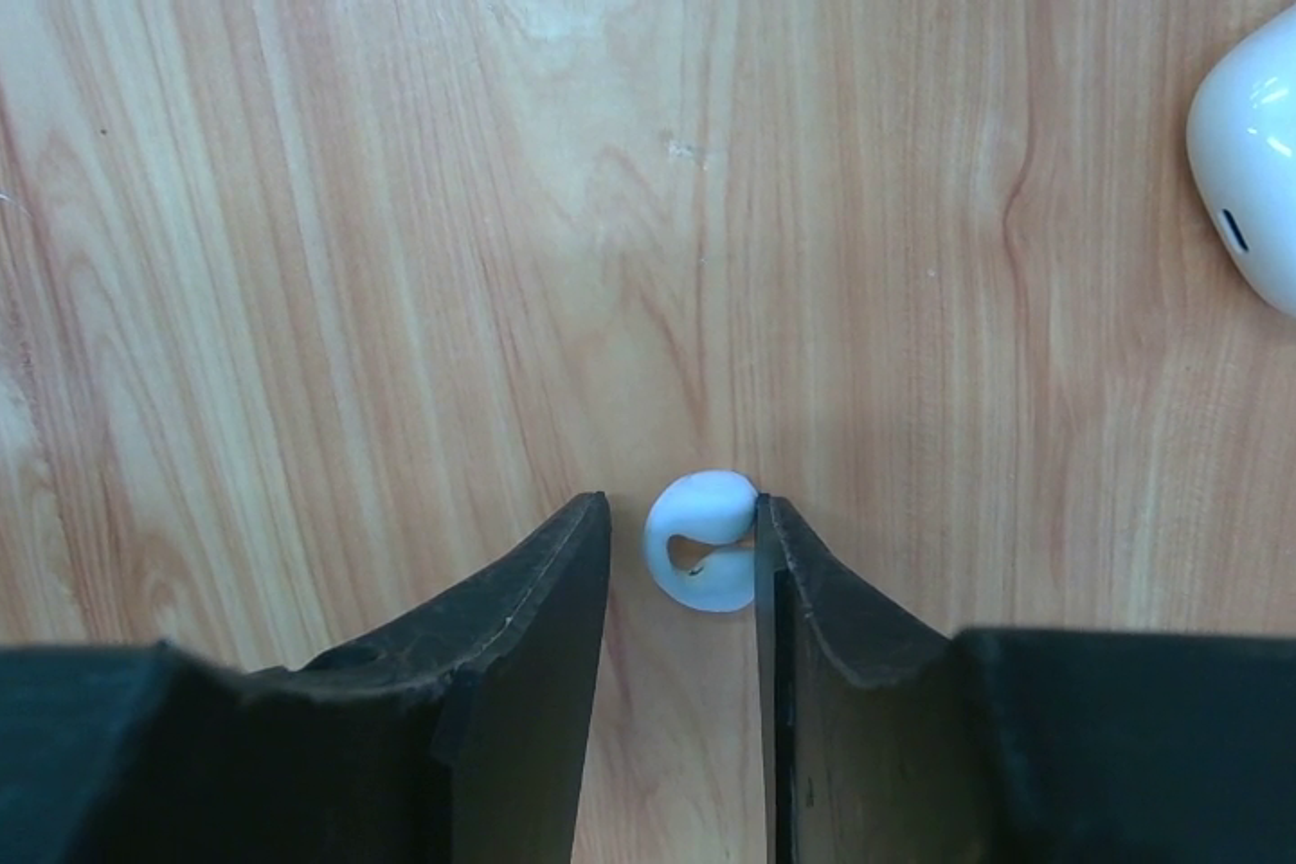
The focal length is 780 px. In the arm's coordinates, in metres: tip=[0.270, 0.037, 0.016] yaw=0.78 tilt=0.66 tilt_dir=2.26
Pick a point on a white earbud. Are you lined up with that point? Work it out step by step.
White earbud: at (706, 504)
Going straight down, the gripper lands at: (670, 517)
Error right in the picture ≈ 0.007 m
Error up in the picture ≈ 0.003 m
Picture right, in the arm's axes = (cos(yaw), sin(yaw)) = (cos(0.78), sin(0.78)) = (0.711, 0.703)
Picture up, in the arm's axes = (-sin(yaw), cos(yaw)) = (-0.703, 0.711)
Move = error right × picture right + error up × picture up = 0.007 × (0.711, 0.703) + 0.003 × (-0.703, 0.711) = (0.003, 0.007) m
Target = tip + move = (0.270, 0.037) + (0.003, 0.007) = (0.273, 0.044) m
Distance to move = √(0.003² + 0.007²) = 0.008 m
Lined up (within 0.02 m)? 0.008 < 0.02, so yes
